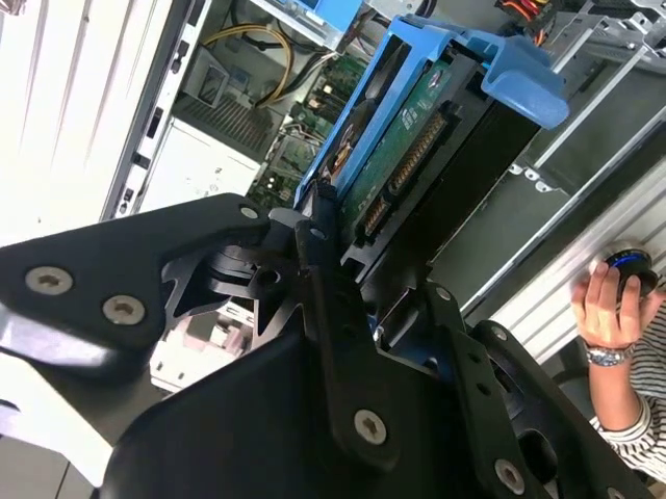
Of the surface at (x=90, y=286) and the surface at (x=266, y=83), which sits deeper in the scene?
surface at (x=266, y=83)
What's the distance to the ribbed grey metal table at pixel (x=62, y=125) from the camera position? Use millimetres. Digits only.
494
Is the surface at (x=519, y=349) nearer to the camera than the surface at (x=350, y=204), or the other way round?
surface at (x=519, y=349)
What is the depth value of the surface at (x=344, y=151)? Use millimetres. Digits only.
179
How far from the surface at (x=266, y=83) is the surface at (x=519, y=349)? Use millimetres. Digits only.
415
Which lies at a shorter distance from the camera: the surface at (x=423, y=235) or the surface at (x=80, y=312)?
surface at (x=80, y=312)
